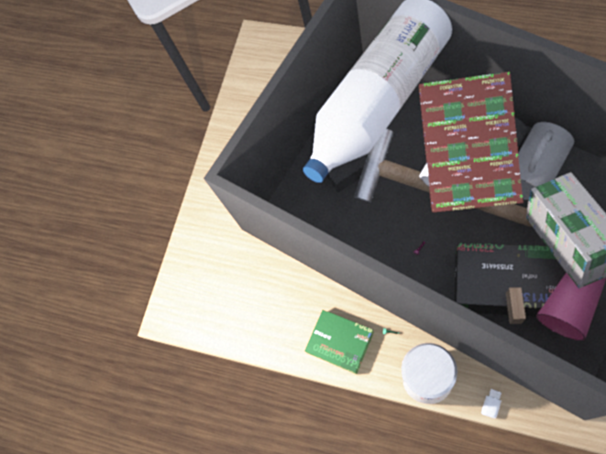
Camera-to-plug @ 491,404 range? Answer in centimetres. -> The plug @ 491,404 sits about 95.2 centimetres away.
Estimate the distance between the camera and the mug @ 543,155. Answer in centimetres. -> It's 100.6 centimetres away.
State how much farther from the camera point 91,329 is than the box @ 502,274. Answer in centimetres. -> Point 91,329 is farther by 86.8 centimetres.
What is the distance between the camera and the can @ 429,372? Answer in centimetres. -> Approximately 88.9 centimetres.
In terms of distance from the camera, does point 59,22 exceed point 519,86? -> Yes.
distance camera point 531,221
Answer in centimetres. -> Maybe 94.8 centimetres.
